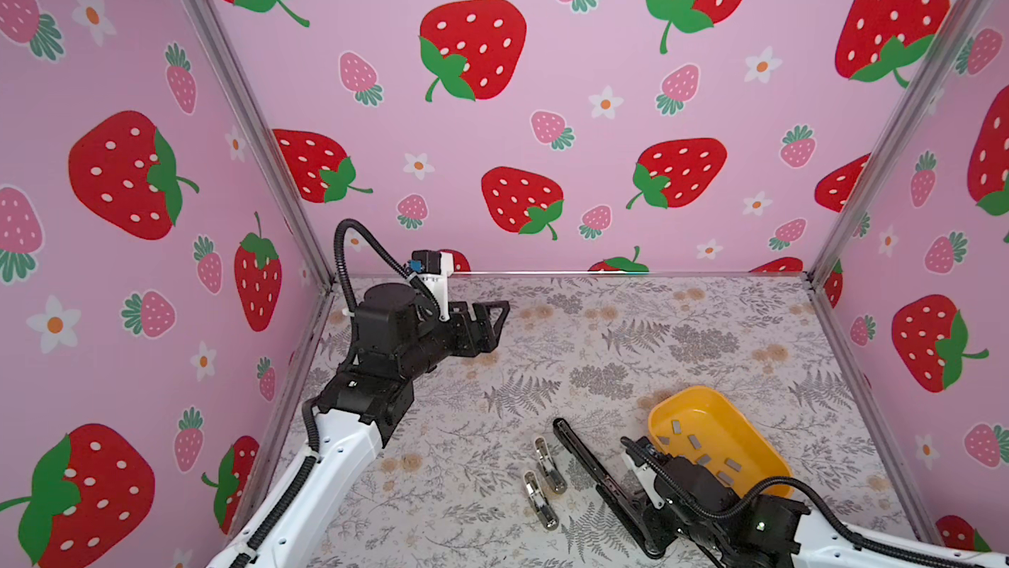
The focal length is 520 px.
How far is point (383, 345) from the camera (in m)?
0.569
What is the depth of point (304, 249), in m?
1.179
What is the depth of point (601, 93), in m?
0.944
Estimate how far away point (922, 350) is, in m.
0.923
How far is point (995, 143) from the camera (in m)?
0.782
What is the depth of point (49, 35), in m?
0.577
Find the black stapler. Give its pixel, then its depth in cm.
(609, 489), 88.2 cm
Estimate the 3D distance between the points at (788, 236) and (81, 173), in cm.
125.3
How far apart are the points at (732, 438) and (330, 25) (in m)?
0.994
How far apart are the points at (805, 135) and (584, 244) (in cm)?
49.2
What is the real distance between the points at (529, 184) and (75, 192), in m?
0.723
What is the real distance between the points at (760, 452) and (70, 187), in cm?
104.6
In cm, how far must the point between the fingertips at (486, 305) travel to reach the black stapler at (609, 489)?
38.3
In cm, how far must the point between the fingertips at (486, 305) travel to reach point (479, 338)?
9.2
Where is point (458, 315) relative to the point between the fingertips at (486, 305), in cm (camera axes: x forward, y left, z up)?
-10.8, 2.4, -1.6
